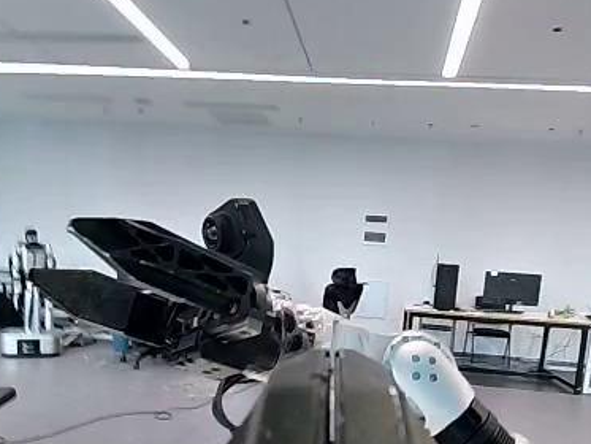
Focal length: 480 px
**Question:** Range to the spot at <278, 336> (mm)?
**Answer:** approx. 276 millimeters

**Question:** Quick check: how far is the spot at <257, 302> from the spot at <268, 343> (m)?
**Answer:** approx. 0.026 meters

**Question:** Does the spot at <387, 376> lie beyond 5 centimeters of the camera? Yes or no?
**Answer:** yes

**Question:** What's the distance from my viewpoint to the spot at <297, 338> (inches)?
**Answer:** approx. 11.1 inches

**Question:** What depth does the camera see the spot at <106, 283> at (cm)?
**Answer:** approx. 27.0 centimeters

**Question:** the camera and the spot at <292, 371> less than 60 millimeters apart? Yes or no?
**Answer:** no

